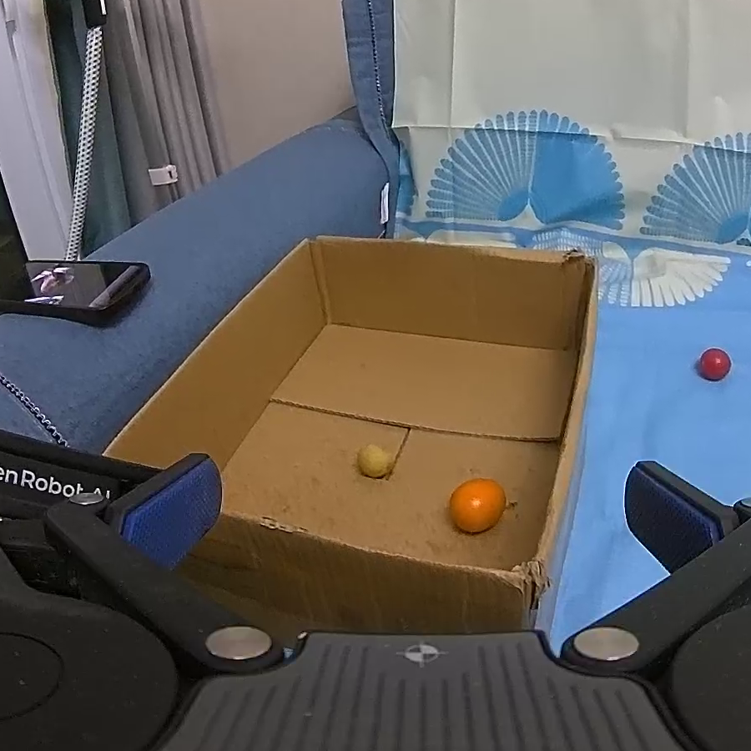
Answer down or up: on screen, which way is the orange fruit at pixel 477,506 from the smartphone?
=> down
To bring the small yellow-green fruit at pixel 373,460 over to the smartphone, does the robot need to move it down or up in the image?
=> up
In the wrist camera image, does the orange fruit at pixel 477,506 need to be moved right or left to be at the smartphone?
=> left
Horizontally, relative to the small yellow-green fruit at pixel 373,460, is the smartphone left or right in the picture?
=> left
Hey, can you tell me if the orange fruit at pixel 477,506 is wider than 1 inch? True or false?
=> true
